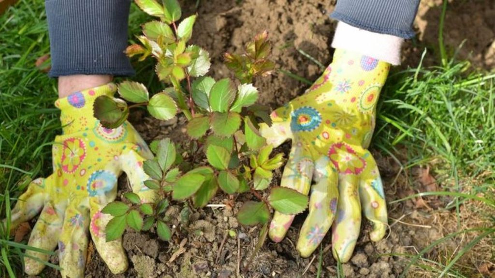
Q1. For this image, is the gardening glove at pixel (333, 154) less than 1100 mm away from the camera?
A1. Yes

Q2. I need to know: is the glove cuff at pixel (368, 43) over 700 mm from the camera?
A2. Yes

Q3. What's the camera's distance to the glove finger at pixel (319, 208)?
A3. 826 mm

